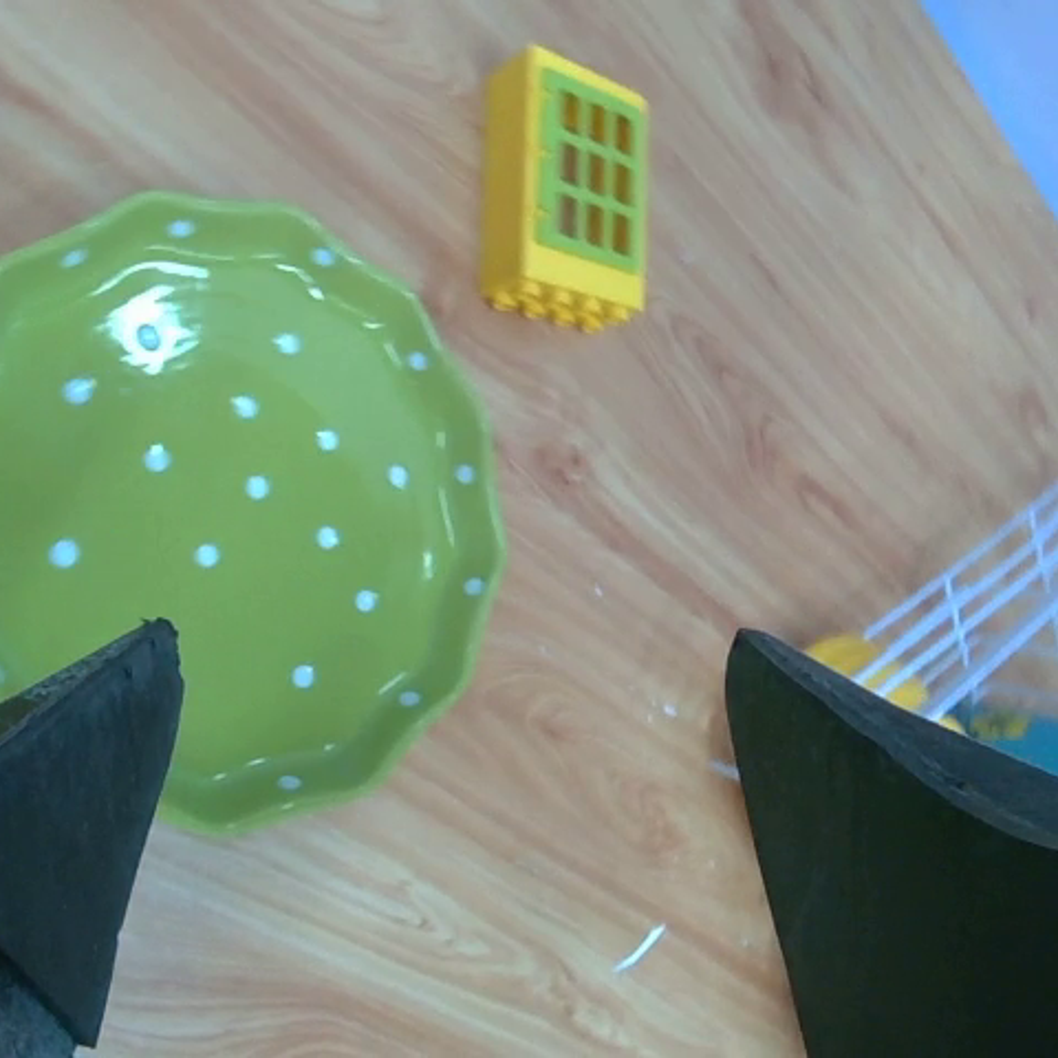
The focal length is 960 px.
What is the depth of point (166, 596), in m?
0.287
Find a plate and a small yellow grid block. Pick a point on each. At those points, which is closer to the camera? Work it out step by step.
Plate: at (195, 430), depth ≈ 29.7 cm
Small yellow grid block: at (565, 122), depth ≈ 38.2 cm
Comparison: 29.7 < 38.2
Closer: plate
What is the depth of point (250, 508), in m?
0.306
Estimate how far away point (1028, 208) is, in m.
0.666
